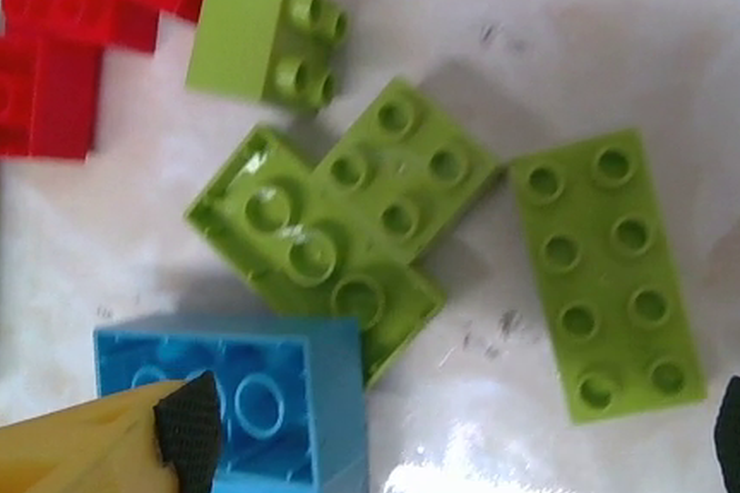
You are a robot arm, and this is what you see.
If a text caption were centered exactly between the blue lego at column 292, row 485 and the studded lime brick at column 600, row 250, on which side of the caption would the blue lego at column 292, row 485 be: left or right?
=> Left.
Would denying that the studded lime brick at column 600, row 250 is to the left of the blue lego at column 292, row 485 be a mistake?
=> No.
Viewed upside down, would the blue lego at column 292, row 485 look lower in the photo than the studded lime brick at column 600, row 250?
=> No.
